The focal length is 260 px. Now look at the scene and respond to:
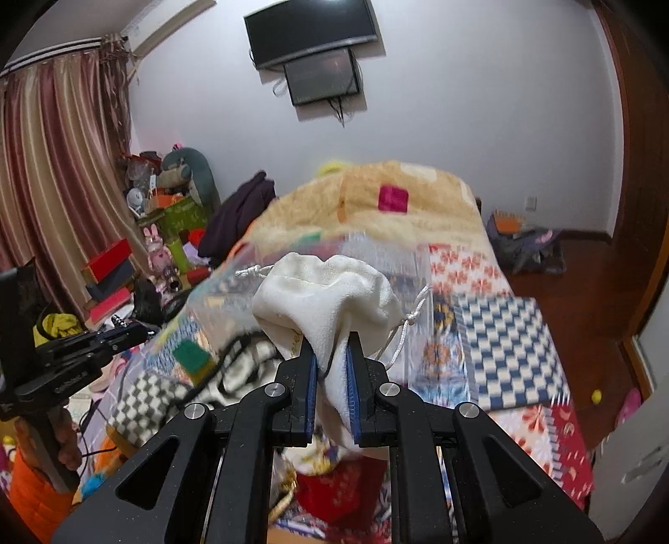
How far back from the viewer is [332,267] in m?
0.134

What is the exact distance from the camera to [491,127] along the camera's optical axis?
1.066 metres

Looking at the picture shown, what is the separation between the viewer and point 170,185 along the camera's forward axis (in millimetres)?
1556

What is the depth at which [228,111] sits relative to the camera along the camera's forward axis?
137.5cm

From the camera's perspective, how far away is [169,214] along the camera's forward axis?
55.23 inches

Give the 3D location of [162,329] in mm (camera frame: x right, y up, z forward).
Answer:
(-483, -152, 642)

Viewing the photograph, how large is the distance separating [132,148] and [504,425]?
2.650 m

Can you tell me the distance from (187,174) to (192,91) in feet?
2.125

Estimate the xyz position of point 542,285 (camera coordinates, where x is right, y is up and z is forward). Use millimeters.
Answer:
(1112, -40, 989)

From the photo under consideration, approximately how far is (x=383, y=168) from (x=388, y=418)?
0.780 metres

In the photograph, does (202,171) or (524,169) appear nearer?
(524,169)

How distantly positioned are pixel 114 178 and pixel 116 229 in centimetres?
41.9

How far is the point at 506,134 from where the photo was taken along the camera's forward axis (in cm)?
105.0

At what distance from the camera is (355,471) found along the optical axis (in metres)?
0.154

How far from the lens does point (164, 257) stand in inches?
41.02

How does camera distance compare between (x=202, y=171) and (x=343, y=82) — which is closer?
(x=343, y=82)

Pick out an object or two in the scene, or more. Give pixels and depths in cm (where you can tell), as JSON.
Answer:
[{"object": "patchwork quilt", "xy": [502, 335], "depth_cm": 25.2}, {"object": "floor", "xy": [557, 307]}, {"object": "cream drawstring pouch", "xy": [326, 293], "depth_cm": 11.5}]

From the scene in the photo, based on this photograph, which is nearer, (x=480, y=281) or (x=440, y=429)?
(x=440, y=429)
